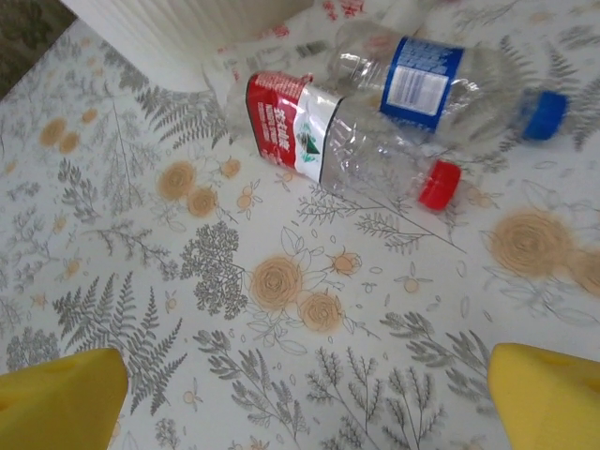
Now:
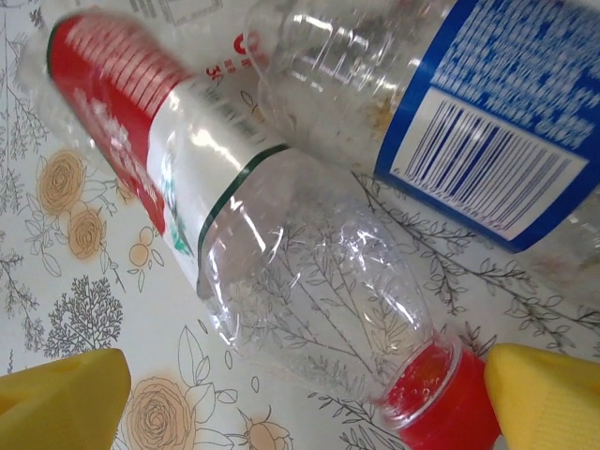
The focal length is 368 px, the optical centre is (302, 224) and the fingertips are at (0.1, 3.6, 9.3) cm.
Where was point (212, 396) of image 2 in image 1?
[308, 255]
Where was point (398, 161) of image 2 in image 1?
[390, 93]
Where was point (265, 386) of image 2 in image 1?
[339, 237]
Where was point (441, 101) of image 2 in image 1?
[402, 68]
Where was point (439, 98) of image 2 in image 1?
[401, 67]
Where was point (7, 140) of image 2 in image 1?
[126, 167]
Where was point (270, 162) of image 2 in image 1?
[343, 103]
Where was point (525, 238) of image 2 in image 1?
[438, 112]
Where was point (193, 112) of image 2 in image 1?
[313, 92]
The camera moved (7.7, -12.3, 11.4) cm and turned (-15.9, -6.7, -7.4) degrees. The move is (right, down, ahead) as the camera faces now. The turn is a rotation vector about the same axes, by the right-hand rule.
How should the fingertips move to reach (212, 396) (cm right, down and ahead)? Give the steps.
In image 1: (308, 255)
Lens distortion: small
With the camera's turn undone = (308, 255) rotated by (15.9, 6.7, 7.4) degrees = (354, 155)
Shift in y = 155 - 396 = -241 px
Pixels from centre = 155 - 224 = -69 px
Depth = (focal length · move down - pixels from centre · move ahead) / shift = (368 · (-12.3) - (-69) · 11.4) / (-241) = (-4526.4 - (-786.6)) / (-241) = -3739.8 / (-241) = 15.5 cm
Right of the camera = (x - centre x) · depth / focal length = (212 - 302) · 15.5 / 368 = -3.8 cm
Down from the camera = (y - centre y) · depth / focal length = (396 - 224) · 15.5 / 368 = 7.2 cm
From the fingertips = (right, down, depth) - fingertips = (-3.8, 7.2, 15.5) - (0.1, 3.6, 9.3) = (-3.9, 3.6, 6.2) cm
Between the fingers? no
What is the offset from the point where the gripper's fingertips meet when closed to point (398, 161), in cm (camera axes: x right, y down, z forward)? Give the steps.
In image 1: (390, 93)
Lens distortion: small
With the camera's turn undone = (390, 93) rotated by (15.9, 6.7, 7.4) degrees = (482, -28)
Shift in y = -28 - 161 = -189 px
Pixels from centre = -28 - 224 = -252 px
Depth = (focal length · move down - pixels from centre · move ahead) / shift = (368 · (-12.3) - (-252) · 11.4) / (-189) = (-4526.4 - (-2872.8)) / (-189) = -1653.6 / (-189) = 8.7 cm
Right of the camera = (x - centre x) · depth / focal length = (398 - 302) · 8.7 / 368 = 2.3 cm
Down from the camera = (y - centre y) · depth / focal length = (161 - 224) · 8.7 / 368 = -1.5 cm
From the fingertips = (right, down, depth) - fingertips = (2.3, -1.5, 8.7) - (0.1, 3.6, 9.3) = (2.2, -5.1, -0.6) cm
Between the fingers? no
